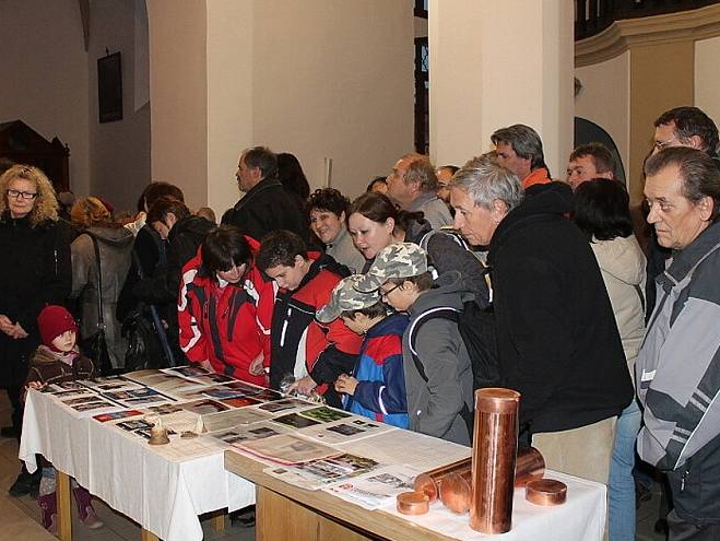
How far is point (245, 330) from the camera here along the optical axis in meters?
4.23

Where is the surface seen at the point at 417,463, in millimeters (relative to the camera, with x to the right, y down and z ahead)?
(179, 600, 2701)

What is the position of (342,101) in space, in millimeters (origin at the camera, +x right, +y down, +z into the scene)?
(-162, -1562, 7963)

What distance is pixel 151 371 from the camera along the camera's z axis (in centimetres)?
429

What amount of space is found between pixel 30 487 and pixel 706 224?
3.84 m

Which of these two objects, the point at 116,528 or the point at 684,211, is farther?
the point at 116,528

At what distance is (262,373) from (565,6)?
295 centimetres

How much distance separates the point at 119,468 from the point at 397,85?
6106 mm

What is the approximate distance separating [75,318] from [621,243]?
376cm

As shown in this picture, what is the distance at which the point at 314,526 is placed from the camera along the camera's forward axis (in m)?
2.96

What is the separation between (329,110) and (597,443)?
216 inches

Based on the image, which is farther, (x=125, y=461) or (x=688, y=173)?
(x=125, y=461)

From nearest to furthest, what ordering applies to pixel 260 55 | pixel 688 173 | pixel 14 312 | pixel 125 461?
pixel 688 173 < pixel 125 461 < pixel 14 312 < pixel 260 55

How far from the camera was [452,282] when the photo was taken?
120 inches

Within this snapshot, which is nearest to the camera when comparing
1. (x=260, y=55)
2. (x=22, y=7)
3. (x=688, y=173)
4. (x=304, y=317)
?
(x=688, y=173)

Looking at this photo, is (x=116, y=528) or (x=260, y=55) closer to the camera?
(x=116, y=528)

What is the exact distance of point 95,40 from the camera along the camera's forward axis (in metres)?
13.6

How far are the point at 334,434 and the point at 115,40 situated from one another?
11.4 metres

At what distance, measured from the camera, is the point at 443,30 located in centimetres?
608

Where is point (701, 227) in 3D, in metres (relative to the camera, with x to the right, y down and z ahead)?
(1.01, -0.13, 2.59)

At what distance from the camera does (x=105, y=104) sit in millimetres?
13342

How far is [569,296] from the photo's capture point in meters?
2.63

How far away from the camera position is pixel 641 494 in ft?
15.4
